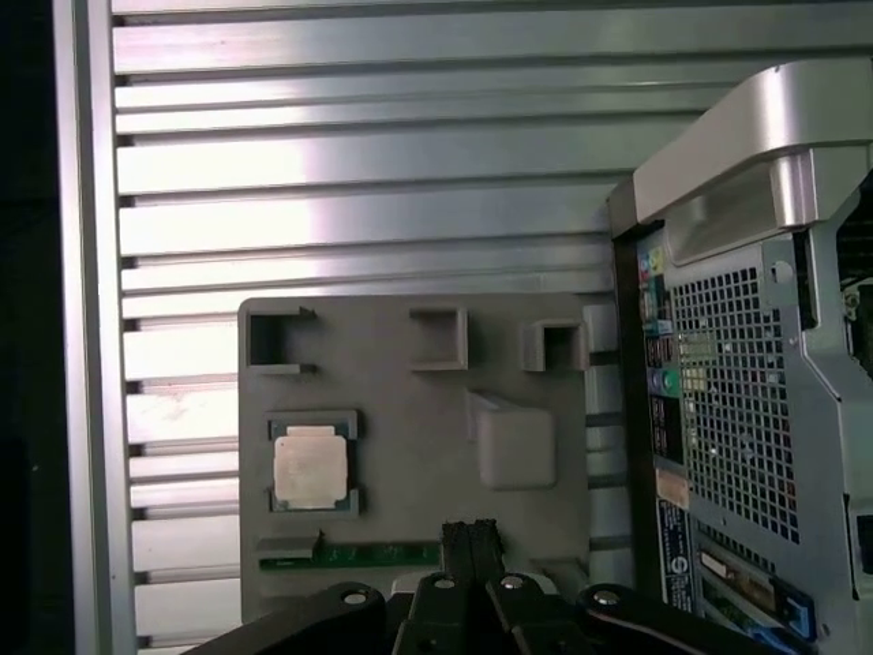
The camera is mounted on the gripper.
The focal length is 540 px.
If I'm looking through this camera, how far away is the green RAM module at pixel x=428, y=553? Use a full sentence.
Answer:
The range from the camera to the green RAM module at pixel x=428, y=553 is 32.3 centimeters.
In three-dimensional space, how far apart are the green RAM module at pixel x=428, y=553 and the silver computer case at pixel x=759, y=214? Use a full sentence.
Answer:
The distance of the green RAM module at pixel x=428, y=553 from the silver computer case at pixel x=759, y=214 is about 24.8 centimeters.
